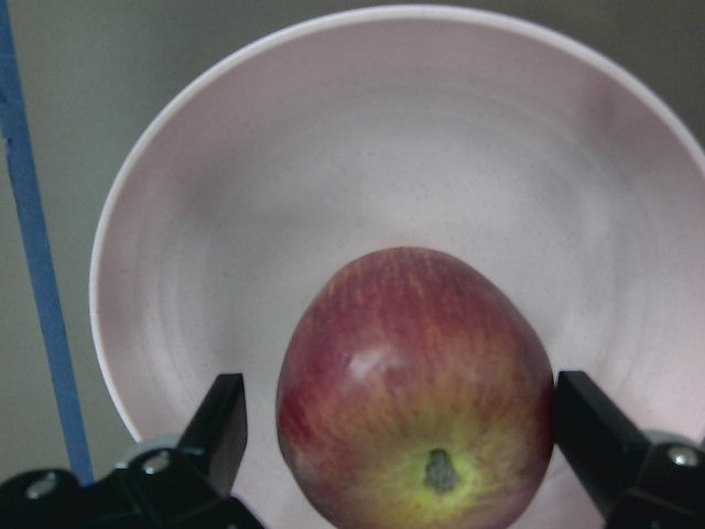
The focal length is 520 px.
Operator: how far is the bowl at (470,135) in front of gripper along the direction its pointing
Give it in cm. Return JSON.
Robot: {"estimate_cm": 1.0}
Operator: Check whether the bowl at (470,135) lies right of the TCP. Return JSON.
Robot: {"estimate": true}
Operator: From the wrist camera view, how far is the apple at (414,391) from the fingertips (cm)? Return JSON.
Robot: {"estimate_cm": 5.0}
